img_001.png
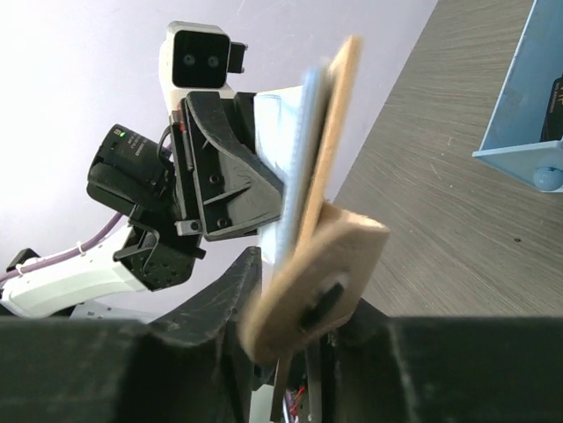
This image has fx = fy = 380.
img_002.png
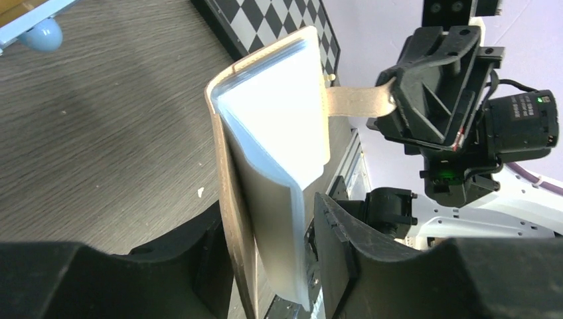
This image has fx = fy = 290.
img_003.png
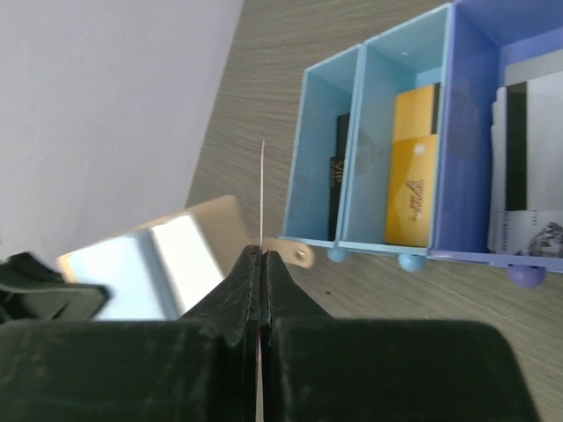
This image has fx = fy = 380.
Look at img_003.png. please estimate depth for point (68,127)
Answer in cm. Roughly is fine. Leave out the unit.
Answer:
64
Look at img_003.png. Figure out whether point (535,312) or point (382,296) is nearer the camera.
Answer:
point (535,312)
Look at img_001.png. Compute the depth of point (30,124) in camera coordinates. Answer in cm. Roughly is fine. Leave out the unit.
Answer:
68
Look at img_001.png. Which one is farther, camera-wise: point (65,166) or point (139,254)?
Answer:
point (65,166)
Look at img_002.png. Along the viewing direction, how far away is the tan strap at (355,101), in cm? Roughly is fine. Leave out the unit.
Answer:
18
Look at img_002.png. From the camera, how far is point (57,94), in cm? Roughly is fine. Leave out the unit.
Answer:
18
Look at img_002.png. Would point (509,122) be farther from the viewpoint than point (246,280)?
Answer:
yes
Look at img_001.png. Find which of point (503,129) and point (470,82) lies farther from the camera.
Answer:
point (470,82)
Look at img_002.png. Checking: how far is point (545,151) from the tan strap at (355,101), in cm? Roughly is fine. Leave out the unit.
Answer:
23
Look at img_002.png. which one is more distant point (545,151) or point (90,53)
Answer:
point (545,151)
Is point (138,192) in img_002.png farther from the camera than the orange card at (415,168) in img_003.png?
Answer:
no
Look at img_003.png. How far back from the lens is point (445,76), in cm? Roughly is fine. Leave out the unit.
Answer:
24
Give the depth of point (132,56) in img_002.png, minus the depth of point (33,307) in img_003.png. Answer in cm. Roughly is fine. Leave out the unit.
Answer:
-8
